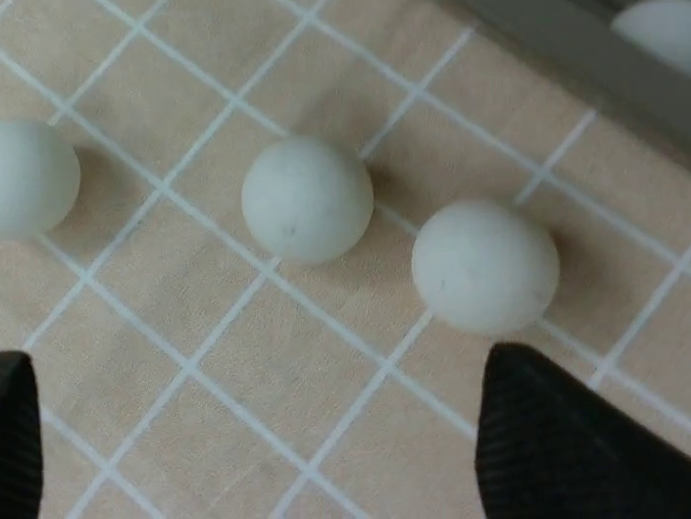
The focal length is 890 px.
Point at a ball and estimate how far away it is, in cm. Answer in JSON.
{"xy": [305, 186], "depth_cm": 25.2}
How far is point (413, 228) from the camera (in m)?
0.282
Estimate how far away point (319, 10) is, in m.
0.310
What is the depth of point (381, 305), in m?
0.276
